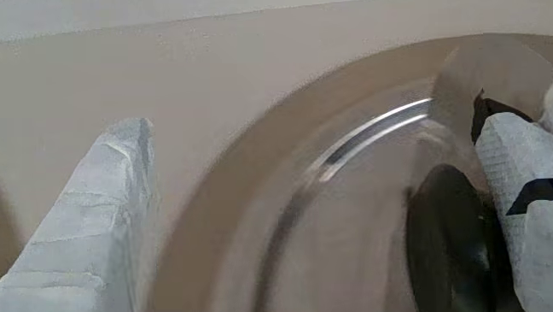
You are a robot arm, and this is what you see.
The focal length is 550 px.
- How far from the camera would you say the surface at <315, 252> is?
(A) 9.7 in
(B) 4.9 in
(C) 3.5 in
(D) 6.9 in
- D
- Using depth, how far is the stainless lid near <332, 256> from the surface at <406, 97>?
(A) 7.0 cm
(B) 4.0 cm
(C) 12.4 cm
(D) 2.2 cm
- A
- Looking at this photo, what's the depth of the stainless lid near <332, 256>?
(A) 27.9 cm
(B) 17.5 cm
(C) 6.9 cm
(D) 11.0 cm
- B
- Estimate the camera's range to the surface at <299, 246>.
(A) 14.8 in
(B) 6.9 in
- B
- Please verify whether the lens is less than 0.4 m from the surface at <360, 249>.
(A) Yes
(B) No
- A
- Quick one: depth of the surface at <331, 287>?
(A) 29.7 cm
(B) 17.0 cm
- B
